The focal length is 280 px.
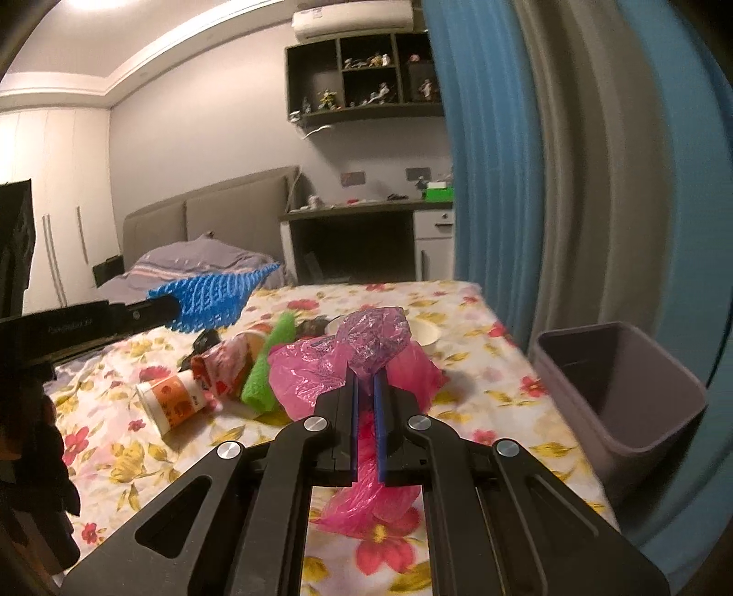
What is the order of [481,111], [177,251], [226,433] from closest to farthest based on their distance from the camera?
[226,433] < [481,111] < [177,251]

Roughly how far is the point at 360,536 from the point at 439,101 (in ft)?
6.339

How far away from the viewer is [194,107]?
1.631 m

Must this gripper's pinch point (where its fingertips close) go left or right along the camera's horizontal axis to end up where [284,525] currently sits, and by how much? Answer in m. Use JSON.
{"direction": "left", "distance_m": 0.017}

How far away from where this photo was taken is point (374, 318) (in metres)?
0.128

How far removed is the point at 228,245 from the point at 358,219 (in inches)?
33.64

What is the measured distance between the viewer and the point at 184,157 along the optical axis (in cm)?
179.2

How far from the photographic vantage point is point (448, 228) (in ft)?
4.453

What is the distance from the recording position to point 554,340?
32.7cm

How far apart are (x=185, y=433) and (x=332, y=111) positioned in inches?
68.47

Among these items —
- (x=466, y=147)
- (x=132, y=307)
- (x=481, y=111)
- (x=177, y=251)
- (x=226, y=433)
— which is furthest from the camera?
(x=177, y=251)

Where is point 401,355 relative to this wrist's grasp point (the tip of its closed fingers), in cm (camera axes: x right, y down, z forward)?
(1.5, -1.2, -0.6)

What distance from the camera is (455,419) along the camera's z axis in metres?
0.268

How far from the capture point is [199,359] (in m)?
0.285

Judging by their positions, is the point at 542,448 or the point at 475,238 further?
the point at 475,238

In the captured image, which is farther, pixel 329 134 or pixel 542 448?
pixel 329 134

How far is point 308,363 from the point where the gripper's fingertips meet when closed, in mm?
29

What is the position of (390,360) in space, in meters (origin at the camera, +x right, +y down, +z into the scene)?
(0.011, 0.025, 0.119)

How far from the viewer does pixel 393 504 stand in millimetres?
90

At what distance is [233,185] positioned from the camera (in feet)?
5.826

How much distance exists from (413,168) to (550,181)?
1.526m

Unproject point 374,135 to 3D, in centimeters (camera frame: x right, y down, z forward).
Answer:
(5.9, -113.0, 170.8)

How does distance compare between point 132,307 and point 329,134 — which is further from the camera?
point 329,134

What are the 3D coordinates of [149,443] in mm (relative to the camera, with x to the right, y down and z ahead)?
(-259, 171, 233)

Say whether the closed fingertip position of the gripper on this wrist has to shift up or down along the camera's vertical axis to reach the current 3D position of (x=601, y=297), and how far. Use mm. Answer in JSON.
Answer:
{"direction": "up", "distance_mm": 42}

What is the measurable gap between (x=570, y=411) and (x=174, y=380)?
44.1 centimetres

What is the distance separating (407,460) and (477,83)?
103.7 cm
